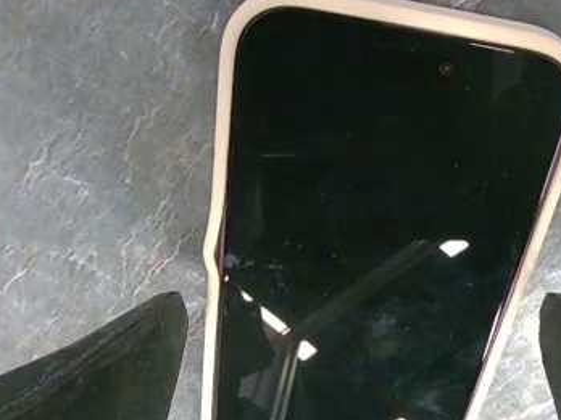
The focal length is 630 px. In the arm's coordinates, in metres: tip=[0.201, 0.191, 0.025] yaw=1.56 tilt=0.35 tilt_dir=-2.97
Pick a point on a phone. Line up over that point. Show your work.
Phone: pixel (381, 251)
Going straight down, the gripper lands at: (362, 294)
Error right in the image ≈ 0.005 m
Error up in the image ≈ 0.013 m
Image right, in the arm's axes = (cos(yaw), sin(yaw)) = (cos(1.56), sin(1.56)) = (0.011, 1.000)
Image up, in the arm's axes = (-sin(yaw), cos(yaw)) = (-1.000, 0.011)
Move = error right × image right + error up × image up = 0.005 × (0.011, 1.000) + 0.013 × (-1.000, 0.011) = (-0.013, 0.005) m
Target = tip + move = (0.201, 0.191) + (-0.013, 0.005) = (0.188, 0.196) m
Length of the move = √((-0.013)² + 0.005²) = 0.014 m
Lined up to begin with (within 0.02 m)? 0.014 < 0.02, so yes
